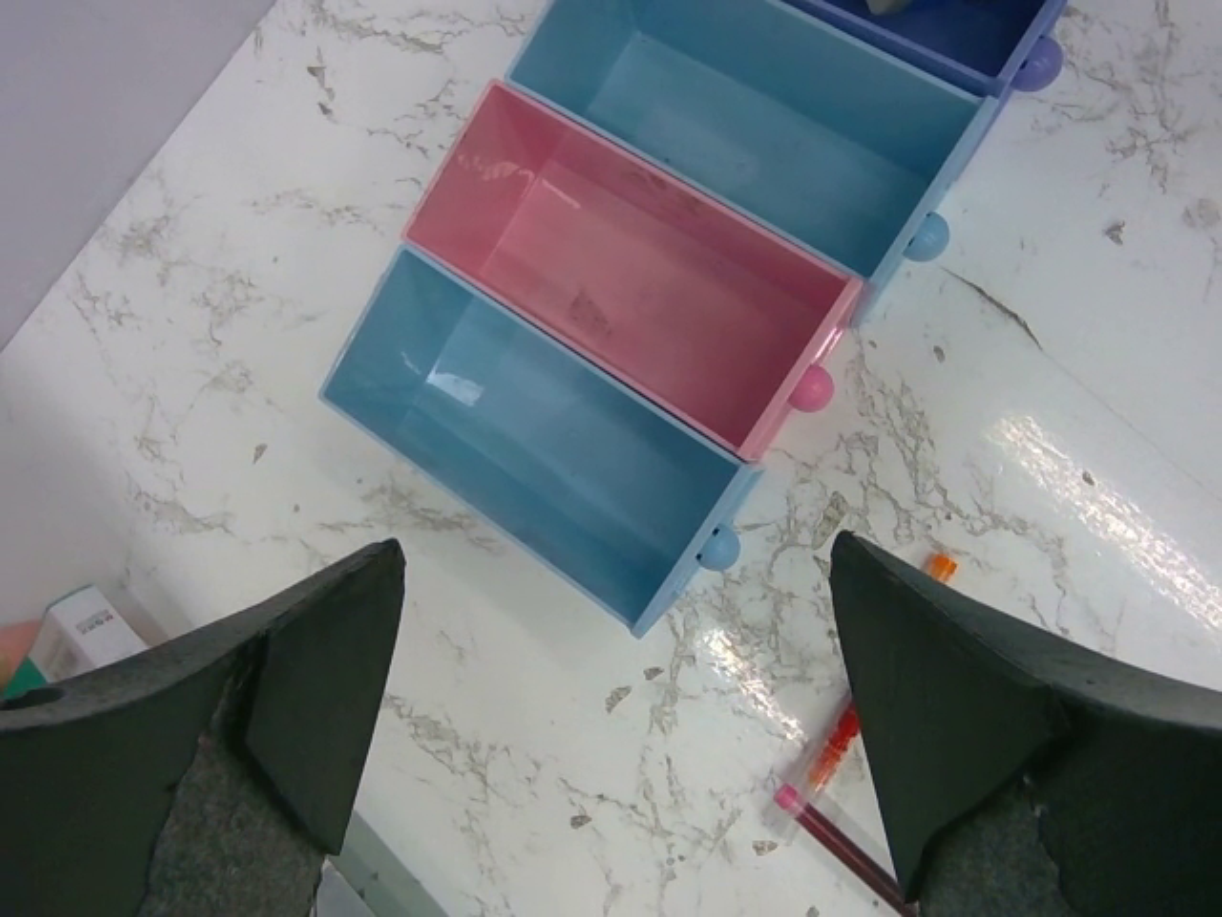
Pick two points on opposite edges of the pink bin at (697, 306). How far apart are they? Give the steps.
Real span ≈ 17.8 cm
Edge pixels: (446, 163), (829, 385)
Span in the image = √((829 − 446)² + (385 − 163)²) = 443 px
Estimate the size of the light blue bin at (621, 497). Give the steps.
Real span ≈ 18.0 cm
Edge pixels: (355, 332), (723, 568)
Span in the image = √((723 − 355)² + (568 − 332)²) = 437 px
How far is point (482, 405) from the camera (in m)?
0.368
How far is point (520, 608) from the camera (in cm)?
36.2
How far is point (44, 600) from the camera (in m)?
0.426
